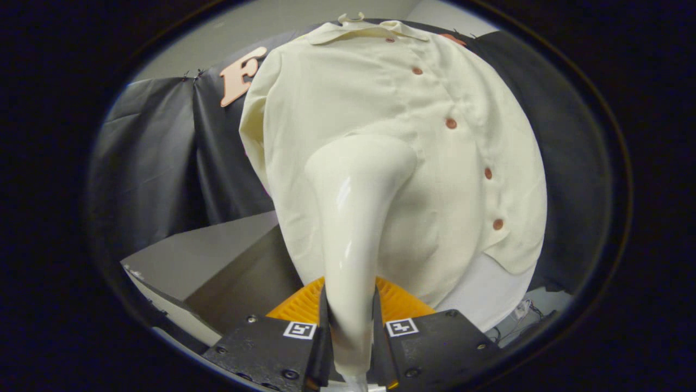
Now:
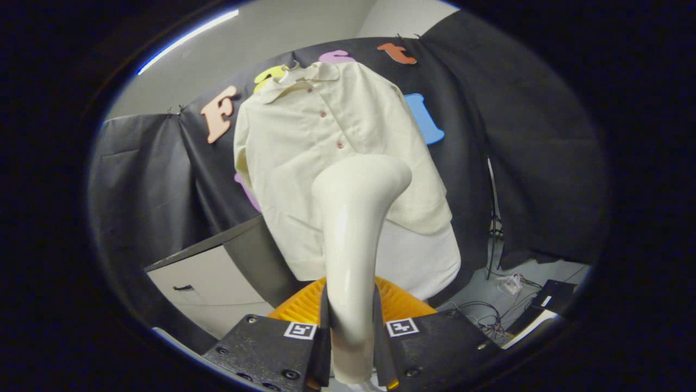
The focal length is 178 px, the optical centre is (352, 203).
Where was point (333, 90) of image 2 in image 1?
[425, 49]
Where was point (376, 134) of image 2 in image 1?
[490, 122]
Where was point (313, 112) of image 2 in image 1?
[400, 65]
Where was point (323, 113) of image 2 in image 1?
[416, 69]
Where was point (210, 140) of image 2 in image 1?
[223, 104]
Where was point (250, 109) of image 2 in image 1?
[287, 52]
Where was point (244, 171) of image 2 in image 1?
[256, 139]
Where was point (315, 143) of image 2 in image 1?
[404, 109]
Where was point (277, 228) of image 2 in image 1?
[307, 259]
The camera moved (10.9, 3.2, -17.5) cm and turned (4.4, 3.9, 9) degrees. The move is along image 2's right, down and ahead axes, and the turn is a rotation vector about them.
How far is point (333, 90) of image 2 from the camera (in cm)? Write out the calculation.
Same point in image 1: (425, 49)
Lens distortion: too large to triangulate
Depth: about 35.7 cm
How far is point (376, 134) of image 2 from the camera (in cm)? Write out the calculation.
Same point in image 1: (490, 122)
Lens distortion: too large to triangulate
Depth: about 36.7 cm
